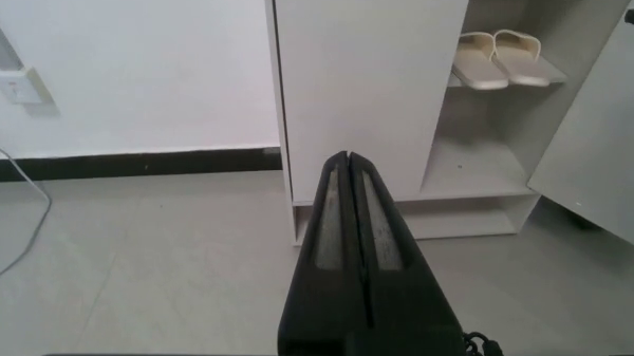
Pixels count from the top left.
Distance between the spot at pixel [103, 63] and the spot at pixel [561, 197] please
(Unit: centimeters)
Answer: 81.8 centimetres
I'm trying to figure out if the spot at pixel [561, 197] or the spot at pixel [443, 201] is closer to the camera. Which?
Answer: the spot at pixel [561, 197]
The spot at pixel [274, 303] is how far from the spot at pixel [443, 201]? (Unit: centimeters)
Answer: 38.7 centimetres
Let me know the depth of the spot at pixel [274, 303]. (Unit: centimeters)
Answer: 57.3 centimetres
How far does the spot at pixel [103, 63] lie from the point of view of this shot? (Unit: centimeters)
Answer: 62.9 centimetres
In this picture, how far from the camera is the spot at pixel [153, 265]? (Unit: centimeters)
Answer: 62.5 centimetres
